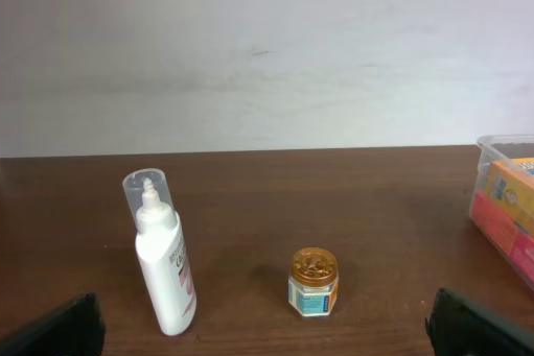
Question: State the lateral offset of the jar at (314, 275) with respect to the gripper tips.
Answer: About 0.036m right.

Question: State the lateral offset of the bottle at (160, 243) with respect to the gripper tips.
Answer: About 0.077m left.

Question: how far forward must the claw go to be level with the jar at (314, 275)
Answer: 0.149m or so.

Question: How far in front of the tool tip does the bottle at (160, 243) sit along the approach axis, ignoring sideways offset?
Answer: The bottle at (160, 243): 0.127m.

